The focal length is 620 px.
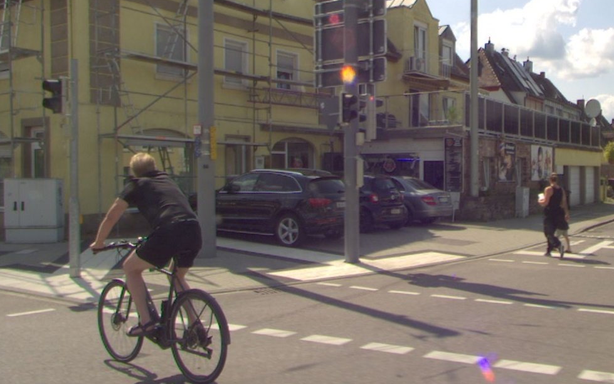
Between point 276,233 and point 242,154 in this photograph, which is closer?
point 276,233

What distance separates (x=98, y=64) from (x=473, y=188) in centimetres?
1172

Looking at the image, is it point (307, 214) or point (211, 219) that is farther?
point (307, 214)

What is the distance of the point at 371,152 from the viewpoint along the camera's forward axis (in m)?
23.0

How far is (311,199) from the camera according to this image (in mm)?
13581

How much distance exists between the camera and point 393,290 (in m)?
9.24

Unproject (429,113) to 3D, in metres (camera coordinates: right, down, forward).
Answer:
(5.74, -3.50, 28.22)

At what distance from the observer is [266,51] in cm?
2083

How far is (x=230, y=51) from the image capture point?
1998cm

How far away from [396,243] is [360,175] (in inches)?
135

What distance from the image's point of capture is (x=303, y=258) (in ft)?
40.9

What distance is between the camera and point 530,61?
55.3m

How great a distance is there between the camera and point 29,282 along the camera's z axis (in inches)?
418

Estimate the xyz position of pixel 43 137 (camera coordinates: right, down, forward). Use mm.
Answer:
(-6235, -1264, 16073)

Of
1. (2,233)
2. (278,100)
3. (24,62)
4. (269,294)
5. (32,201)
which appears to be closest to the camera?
(269,294)

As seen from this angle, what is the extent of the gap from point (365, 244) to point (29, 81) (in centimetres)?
1025

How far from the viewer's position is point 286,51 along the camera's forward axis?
21.5 metres

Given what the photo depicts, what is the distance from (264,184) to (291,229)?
1.62 meters

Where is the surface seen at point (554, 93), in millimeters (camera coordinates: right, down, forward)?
(24451, -9419, 57973)

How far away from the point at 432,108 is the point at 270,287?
2014 cm

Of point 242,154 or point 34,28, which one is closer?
point 34,28

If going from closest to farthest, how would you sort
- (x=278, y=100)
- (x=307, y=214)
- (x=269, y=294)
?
(x=269, y=294), (x=307, y=214), (x=278, y=100)

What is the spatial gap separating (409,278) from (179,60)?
11030 mm
